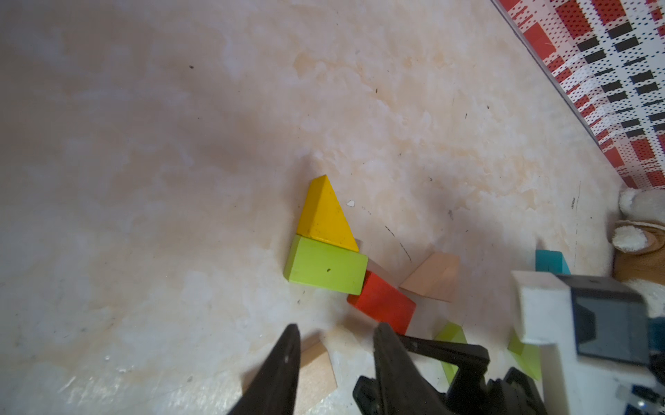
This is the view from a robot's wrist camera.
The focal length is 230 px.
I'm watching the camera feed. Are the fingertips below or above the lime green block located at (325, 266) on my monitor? below
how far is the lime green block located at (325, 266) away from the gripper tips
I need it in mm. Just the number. 75
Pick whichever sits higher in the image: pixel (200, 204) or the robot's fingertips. pixel (200, 204)
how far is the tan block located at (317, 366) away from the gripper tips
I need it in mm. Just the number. 90
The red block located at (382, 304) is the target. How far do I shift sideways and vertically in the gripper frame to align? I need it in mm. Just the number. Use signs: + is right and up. (39, -66)
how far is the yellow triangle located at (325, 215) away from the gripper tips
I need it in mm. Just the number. 75
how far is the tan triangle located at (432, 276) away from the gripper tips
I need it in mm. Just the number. 148
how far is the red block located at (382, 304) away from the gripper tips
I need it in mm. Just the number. 107
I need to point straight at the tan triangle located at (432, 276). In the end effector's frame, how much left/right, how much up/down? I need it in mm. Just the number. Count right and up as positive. (88, -63)
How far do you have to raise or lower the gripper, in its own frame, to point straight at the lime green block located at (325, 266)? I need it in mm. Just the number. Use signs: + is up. -25
